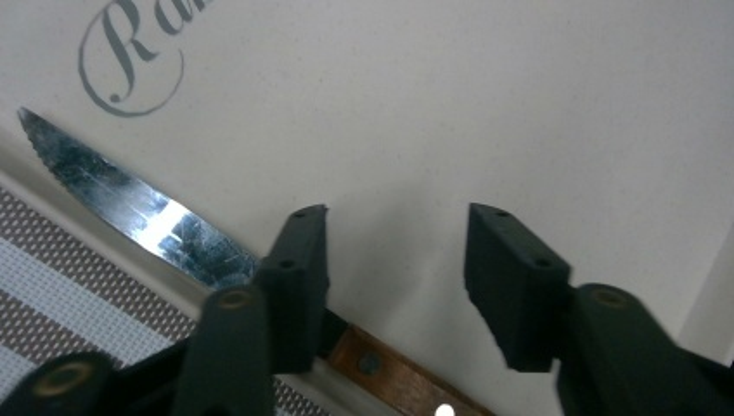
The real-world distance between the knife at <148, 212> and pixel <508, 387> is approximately 13 cm.
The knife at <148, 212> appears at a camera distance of 11 cm.
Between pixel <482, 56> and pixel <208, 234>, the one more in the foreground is pixel <208, 234>.
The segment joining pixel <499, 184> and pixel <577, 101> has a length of 5 cm.
